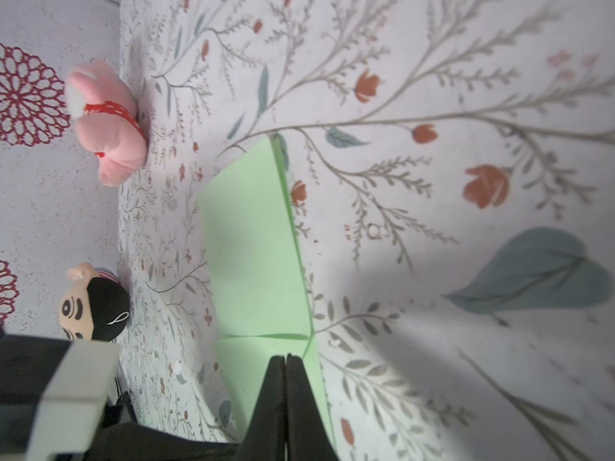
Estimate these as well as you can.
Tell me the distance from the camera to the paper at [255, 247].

~16.0 cm

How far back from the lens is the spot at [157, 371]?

~32.7 cm

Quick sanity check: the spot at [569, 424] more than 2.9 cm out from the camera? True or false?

True

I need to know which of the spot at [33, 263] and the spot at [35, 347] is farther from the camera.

The spot at [33, 263]

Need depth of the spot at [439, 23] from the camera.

~8.4 cm

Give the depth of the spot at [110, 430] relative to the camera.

~14.7 cm

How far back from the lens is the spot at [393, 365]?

~10.0 cm

